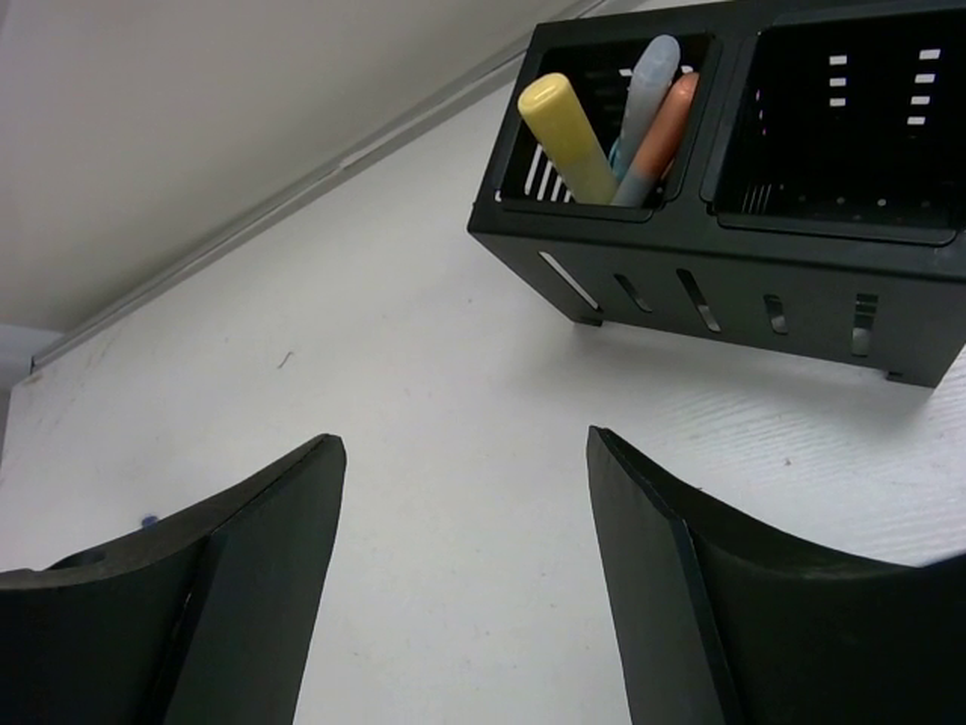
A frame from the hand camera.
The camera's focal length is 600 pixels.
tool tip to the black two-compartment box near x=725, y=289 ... 0.14 m
